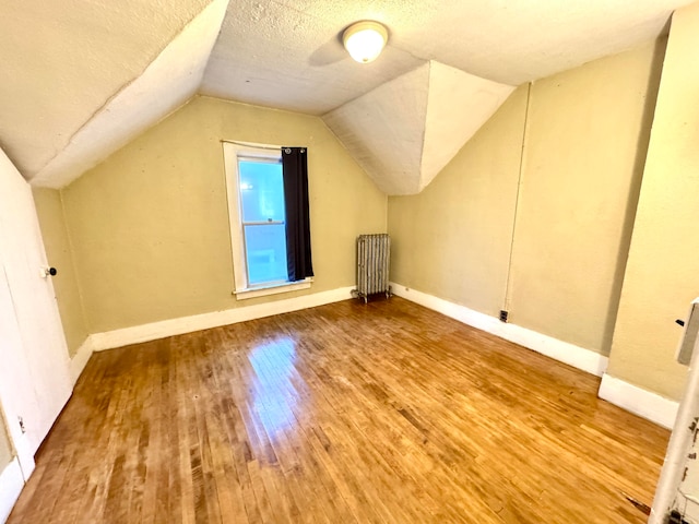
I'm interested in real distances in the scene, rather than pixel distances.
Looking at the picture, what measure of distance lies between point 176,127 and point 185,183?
0.51 meters

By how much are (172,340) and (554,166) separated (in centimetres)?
372

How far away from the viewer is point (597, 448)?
5.20 feet

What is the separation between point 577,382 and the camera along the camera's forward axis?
2156mm

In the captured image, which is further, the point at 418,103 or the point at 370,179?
the point at 370,179

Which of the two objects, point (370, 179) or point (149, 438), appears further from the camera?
point (370, 179)

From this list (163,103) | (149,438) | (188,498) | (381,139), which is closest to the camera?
(188,498)

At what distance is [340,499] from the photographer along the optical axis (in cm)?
131

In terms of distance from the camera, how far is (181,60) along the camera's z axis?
62.5 inches

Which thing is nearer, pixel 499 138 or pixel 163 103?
pixel 163 103

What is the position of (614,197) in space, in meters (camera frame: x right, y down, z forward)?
(1.86, -0.46, 2.07)

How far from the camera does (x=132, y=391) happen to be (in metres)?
2.08

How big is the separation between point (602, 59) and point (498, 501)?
2.82m

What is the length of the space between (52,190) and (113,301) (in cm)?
100

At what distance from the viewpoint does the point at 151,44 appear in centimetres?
117

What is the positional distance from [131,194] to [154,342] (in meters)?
1.38

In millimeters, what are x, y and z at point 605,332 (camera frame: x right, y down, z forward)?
(1896, 521, 2176)

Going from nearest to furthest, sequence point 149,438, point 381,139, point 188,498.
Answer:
point 188,498, point 149,438, point 381,139

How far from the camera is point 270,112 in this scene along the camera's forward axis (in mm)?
3148

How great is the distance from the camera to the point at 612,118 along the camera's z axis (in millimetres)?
2035

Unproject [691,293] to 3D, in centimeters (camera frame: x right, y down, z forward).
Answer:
(189, 17, 163)

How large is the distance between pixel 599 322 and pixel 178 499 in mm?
2848

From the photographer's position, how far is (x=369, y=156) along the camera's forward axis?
3529 mm
